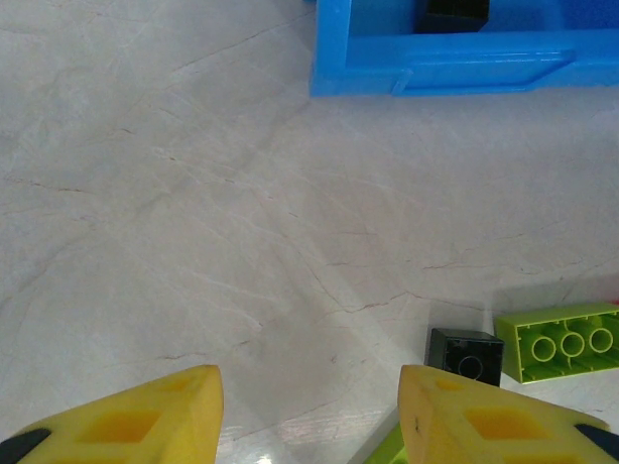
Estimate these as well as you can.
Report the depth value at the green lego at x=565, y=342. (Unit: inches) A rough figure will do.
~8 inches

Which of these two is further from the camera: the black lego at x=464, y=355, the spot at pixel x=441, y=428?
the black lego at x=464, y=355

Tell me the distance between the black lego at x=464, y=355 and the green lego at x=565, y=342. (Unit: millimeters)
~62 millimeters

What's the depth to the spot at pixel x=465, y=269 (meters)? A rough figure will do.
~0.22 meters

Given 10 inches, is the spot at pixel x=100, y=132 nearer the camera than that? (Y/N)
Y

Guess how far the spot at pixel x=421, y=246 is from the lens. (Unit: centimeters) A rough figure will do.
~22 centimeters

